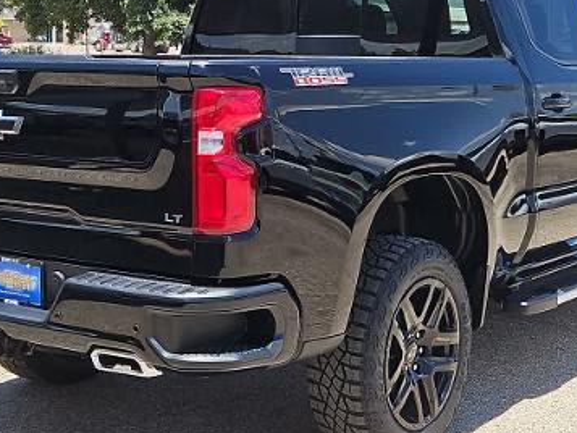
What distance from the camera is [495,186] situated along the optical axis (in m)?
4.43

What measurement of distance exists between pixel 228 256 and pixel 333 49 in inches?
85.4

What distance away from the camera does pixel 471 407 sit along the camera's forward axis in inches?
187

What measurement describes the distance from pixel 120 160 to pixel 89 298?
44 cm

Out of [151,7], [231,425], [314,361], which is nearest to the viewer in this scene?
[314,361]

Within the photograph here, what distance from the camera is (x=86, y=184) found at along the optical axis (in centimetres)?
347

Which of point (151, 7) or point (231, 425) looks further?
point (151, 7)

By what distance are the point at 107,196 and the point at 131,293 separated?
0.34 metres

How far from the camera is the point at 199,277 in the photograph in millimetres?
3287

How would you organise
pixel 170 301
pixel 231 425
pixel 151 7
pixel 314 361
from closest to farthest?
pixel 170 301 → pixel 314 361 → pixel 231 425 → pixel 151 7

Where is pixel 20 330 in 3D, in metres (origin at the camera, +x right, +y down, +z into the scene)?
(-0.89, 0.38, 3.60)

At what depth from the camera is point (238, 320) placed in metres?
3.36

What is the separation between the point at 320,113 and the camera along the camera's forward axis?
11.5ft

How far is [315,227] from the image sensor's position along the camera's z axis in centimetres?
351

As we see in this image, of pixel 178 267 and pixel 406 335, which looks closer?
pixel 178 267

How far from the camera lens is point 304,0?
5.27m

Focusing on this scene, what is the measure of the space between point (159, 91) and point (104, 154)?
30 cm

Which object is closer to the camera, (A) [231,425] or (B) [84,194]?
(B) [84,194]

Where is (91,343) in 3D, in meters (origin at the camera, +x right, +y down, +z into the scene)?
(-0.62, 0.40, 3.42)

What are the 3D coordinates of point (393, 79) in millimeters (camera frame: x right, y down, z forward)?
(383, -497, 3855)

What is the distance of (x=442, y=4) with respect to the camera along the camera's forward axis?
4.88 meters

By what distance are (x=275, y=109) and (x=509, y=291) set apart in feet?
6.07

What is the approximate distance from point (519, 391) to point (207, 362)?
7.10 ft
